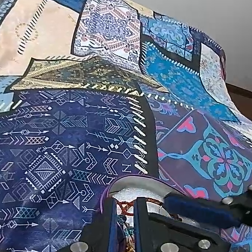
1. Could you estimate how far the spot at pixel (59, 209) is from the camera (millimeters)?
159
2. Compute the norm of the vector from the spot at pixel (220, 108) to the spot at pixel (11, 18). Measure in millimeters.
540
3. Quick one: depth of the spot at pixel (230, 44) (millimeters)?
1582
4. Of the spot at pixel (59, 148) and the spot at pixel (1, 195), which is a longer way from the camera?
spot at pixel (59, 148)
